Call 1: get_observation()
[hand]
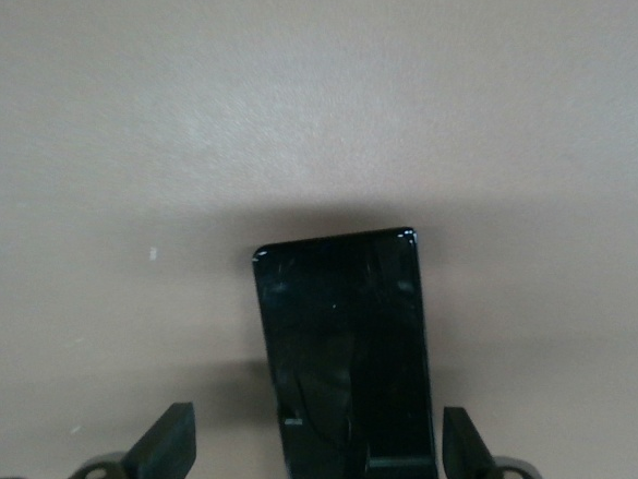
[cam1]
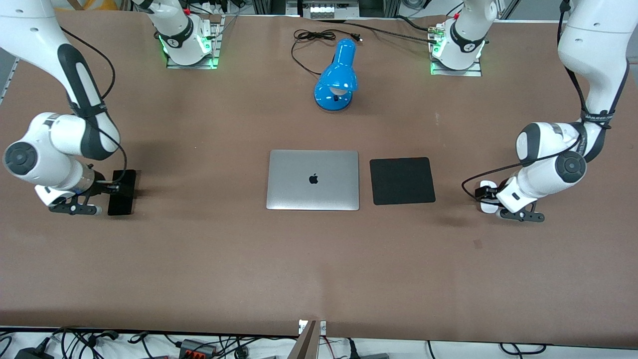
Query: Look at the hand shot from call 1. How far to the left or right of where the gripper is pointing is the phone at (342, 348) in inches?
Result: Right 0.3 in
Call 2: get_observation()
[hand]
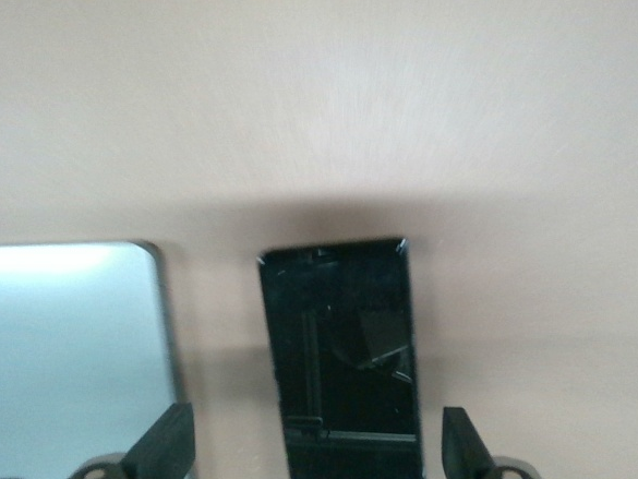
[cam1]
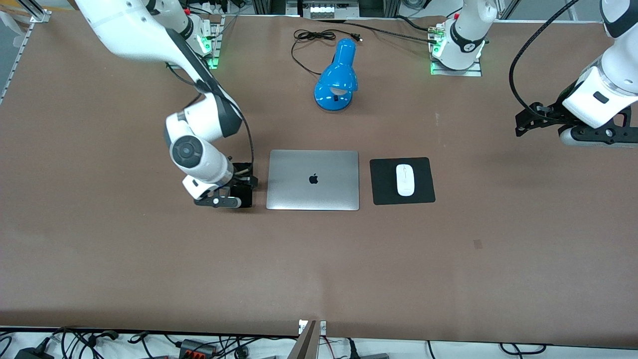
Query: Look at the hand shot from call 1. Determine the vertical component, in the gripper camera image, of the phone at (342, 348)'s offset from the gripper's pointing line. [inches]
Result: Up 0.8 in
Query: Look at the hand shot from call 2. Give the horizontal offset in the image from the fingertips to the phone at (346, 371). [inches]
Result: Right 0.4 in
